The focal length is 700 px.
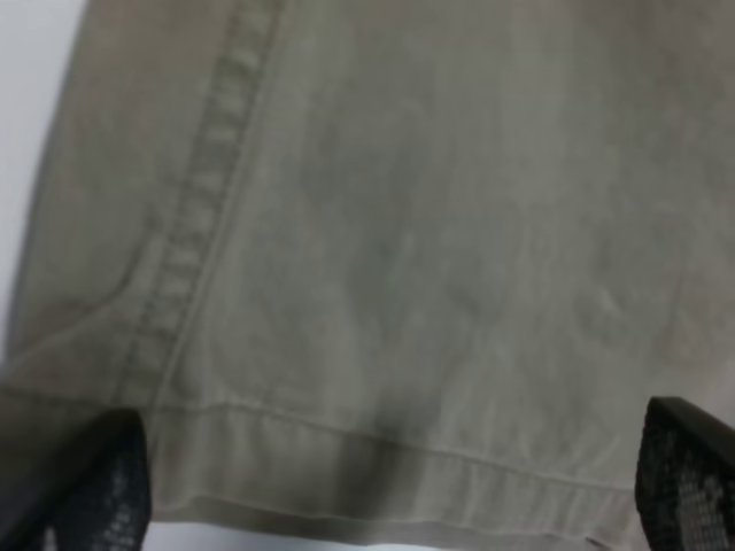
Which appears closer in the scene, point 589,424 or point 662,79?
point 662,79

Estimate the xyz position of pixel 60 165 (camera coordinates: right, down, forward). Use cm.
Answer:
(-5.3, -1.9, 12.0)

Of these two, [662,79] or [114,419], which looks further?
[662,79]

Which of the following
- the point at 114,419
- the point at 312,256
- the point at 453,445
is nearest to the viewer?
the point at 114,419

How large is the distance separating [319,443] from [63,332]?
0.203 feet

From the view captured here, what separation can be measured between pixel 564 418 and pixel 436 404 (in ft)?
0.14

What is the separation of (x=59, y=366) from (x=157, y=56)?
5.7cm

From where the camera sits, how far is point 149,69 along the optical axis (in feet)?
0.39

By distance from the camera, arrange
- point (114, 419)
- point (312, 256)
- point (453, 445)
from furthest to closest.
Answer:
point (453, 445) > point (312, 256) > point (114, 419)

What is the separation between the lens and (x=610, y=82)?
15.7 cm

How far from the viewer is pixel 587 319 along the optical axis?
18.4cm

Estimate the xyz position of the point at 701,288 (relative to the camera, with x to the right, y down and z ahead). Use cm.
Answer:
(9.3, 0.4, 19.8)

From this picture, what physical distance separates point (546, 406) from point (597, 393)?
0.058 feet

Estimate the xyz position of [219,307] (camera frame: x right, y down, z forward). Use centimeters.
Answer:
(-2.9, 0.6, 13.5)

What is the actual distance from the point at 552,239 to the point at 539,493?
0.08 m

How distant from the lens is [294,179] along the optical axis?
0.14 meters

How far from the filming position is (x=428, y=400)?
17.0 centimetres

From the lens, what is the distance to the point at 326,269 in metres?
0.14

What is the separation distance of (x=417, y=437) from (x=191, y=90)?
0.10 meters

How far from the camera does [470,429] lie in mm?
180

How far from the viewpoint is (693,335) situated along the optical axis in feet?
0.67

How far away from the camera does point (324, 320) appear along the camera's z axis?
0.15 meters
